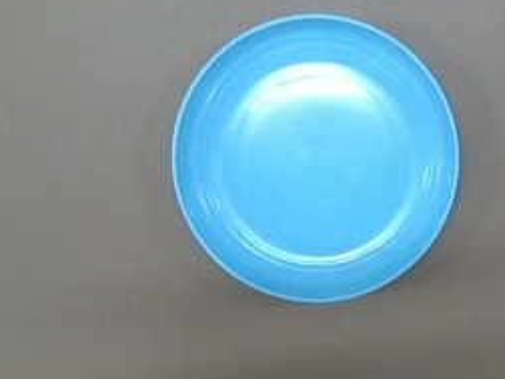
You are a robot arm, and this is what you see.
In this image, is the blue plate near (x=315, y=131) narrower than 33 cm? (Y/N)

Y

